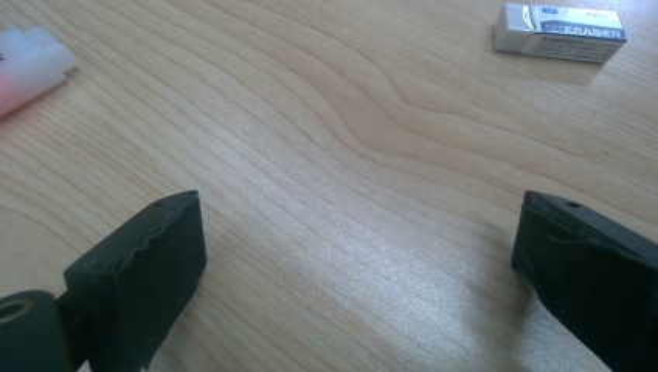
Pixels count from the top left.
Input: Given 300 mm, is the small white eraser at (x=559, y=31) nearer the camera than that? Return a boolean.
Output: true
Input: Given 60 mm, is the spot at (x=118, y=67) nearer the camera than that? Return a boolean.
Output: false
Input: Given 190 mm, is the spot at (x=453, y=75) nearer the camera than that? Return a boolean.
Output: true
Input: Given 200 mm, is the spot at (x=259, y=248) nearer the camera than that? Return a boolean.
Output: true
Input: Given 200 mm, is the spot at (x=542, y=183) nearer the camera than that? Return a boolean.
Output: true
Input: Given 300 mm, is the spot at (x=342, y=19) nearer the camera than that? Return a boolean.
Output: true
